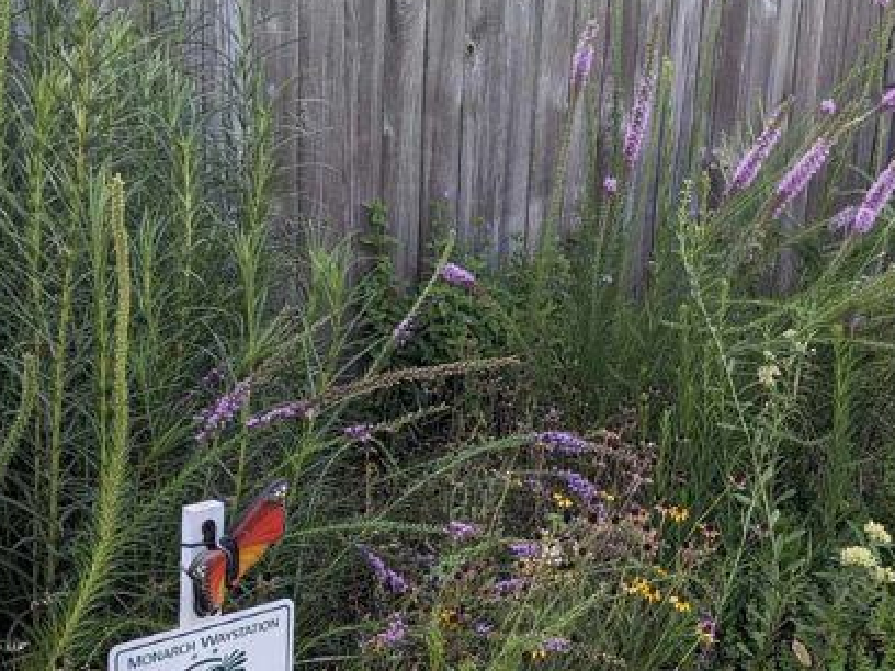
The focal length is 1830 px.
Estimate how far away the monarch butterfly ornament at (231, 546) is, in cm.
238.9
